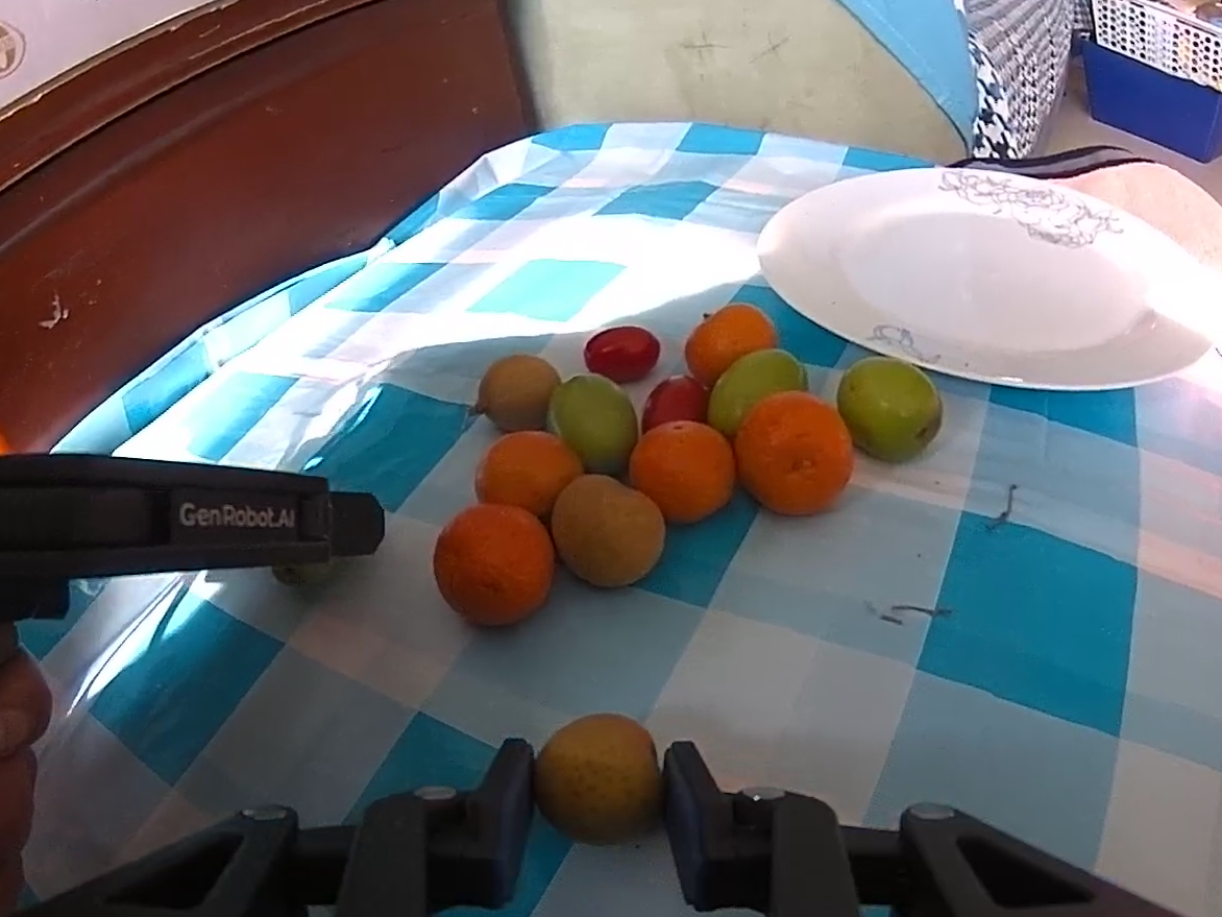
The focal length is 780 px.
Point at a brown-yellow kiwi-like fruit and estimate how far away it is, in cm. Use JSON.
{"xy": [602, 778], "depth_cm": 13.2}
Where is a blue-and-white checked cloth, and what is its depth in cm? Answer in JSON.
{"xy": [1076, 627], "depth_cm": 17.4}
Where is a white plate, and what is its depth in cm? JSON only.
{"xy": [982, 293], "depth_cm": 27.4}
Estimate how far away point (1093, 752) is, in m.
0.15
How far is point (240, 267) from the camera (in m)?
0.36
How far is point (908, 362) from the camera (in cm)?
23.3
